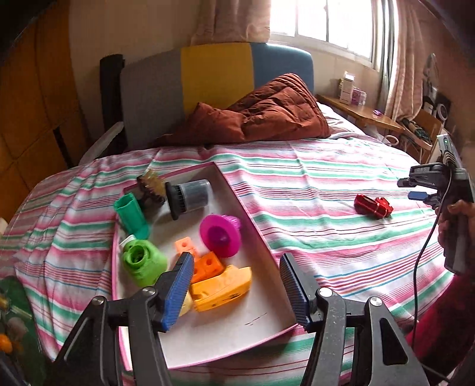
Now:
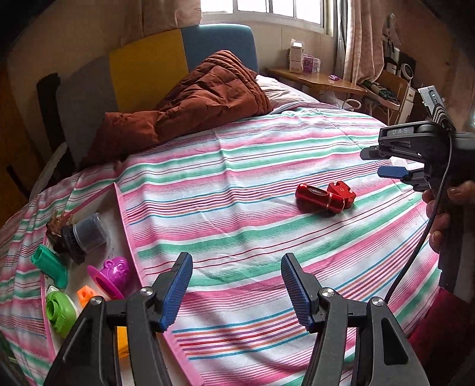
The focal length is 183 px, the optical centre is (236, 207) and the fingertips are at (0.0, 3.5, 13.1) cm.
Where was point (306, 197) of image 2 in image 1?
[361, 203]
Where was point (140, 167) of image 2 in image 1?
[231, 156]
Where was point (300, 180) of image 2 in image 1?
[356, 192]
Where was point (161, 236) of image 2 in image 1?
[263, 209]
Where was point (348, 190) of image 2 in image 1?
[388, 204]
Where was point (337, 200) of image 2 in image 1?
[382, 209]
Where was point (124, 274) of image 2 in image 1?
[240, 229]
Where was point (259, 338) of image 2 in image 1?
[337, 289]
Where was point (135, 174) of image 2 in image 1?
[226, 160]
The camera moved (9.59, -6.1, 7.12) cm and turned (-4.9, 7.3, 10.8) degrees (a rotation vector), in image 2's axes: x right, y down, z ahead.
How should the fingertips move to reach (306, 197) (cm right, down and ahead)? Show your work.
Match in image 1: (361, 203)
Lens distortion: too large to triangulate
Depth by eye ≈ 23.8 cm
Right of the camera ≈ 9.7 cm
Down from the camera ≈ -1.4 cm
Offset = (right, down, depth) - fingertips = (9.7, -1.4, 23.8) - (0.0, 3.5, 13.1) = (9.7, -4.9, 10.7) cm
Between the fingers? no
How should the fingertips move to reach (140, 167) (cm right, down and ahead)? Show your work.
Match in image 1: (231, 156)
Lens distortion: too large to triangulate
Depth by eye ≈ 30.1 cm
Right of the camera ≈ -17.8 cm
Down from the camera ≈ -7.5 cm
Offset = (right, down, depth) - fingertips = (-17.8, -7.5, 30.1) - (0.0, 3.5, 13.1) = (-17.8, -11.0, 17.0) cm
Between the fingers? no
